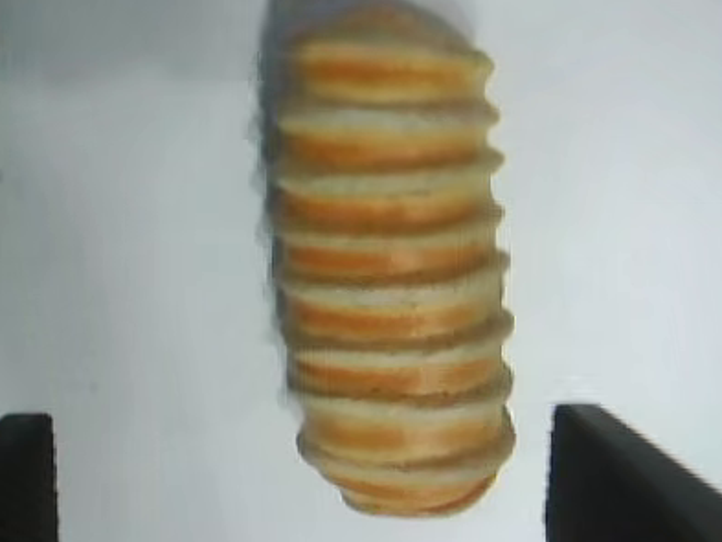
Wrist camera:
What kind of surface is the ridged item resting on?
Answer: a plain, pale surface
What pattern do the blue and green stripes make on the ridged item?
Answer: The stripes aren't blue and green; they are orange-brown and cream, running across it in bands.
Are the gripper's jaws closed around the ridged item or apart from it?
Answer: apart from it
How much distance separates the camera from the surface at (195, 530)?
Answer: 0.298 m.
